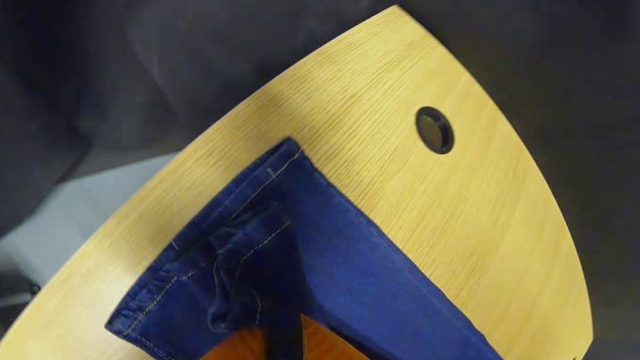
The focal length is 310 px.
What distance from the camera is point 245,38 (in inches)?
17.44

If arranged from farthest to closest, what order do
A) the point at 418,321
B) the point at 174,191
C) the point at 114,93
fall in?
the point at 114,93 → the point at 418,321 → the point at 174,191

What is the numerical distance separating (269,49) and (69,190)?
902mm

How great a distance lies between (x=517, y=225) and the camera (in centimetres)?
35.1

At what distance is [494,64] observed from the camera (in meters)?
0.321

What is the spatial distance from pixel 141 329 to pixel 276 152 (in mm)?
178

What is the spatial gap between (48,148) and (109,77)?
0.273 meters

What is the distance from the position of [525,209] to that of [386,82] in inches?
11.49

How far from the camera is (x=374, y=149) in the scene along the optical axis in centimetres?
27.1

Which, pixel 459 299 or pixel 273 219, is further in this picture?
pixel 459 299

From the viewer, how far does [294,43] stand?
1.479ft

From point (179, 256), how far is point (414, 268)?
0.658 ft

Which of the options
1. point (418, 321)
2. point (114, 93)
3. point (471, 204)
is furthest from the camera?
point (114, 93)

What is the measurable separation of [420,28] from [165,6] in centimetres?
38.5

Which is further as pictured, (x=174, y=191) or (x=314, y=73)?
(x=314, y=73)

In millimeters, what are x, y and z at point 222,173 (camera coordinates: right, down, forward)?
(-71, -6, 211)

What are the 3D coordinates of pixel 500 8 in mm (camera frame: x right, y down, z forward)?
(215, -224, 244)

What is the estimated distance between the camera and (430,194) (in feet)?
0.951

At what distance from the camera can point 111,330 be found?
0.146 m

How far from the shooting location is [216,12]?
384mm

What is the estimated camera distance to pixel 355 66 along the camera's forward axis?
0.927ft

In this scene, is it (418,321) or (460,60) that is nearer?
(418,321)

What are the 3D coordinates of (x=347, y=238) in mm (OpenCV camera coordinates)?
(22, 53, 232)
